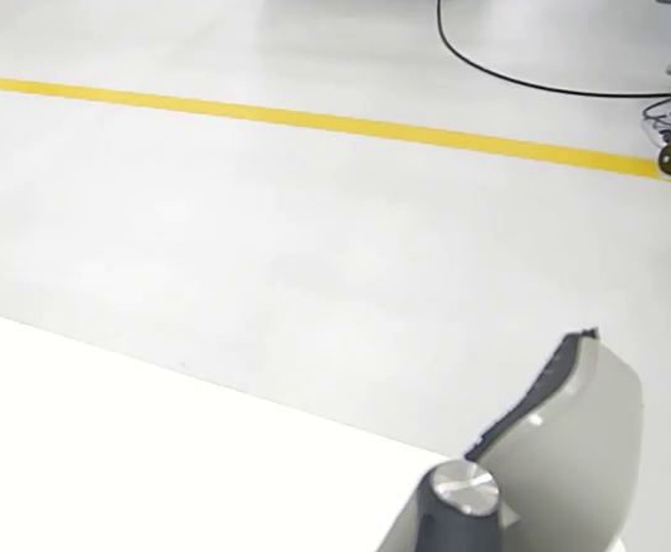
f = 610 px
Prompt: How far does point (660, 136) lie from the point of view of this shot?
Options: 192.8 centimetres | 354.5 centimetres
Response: 192.8 centimetres

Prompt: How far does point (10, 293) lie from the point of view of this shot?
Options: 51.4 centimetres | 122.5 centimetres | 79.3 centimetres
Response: 122.5 centimetres

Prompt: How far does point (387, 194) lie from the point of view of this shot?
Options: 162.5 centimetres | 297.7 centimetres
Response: 162.5 centimetres

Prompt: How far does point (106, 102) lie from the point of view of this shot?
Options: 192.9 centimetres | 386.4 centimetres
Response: 192.9 centimetres

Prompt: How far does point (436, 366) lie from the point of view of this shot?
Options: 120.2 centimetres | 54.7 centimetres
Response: 120.2 centimetres

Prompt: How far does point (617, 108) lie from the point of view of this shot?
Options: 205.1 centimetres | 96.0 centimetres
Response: 205.1 centimetres

